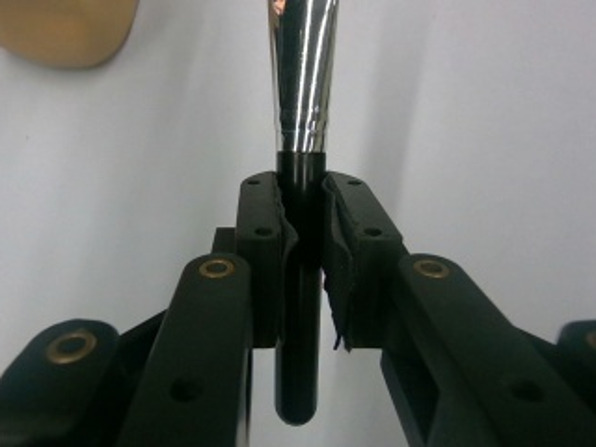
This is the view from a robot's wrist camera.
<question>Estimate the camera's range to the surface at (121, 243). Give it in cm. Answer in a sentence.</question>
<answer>Measured from the camera, the surface at (121, 243) is 17.3 centimetres away.</answer>
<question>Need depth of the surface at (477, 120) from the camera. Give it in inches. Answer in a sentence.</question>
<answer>From the viewpoint of this photo, the surface at (477, 120) is 7.6 inches away.</answer>
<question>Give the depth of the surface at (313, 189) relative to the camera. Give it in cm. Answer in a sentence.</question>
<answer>In camera coordinates, the surface at (313, 189) has a depth of 9.4 centimetres.</answer>
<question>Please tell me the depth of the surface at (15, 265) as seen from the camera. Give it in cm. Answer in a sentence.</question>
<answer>The distance between the lens and the surface at (15, 265) is 16.9 centimetres.</answer>
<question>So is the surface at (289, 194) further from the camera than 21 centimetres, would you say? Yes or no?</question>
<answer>no</answer>
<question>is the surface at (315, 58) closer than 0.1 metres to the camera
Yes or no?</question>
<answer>yes</answer>
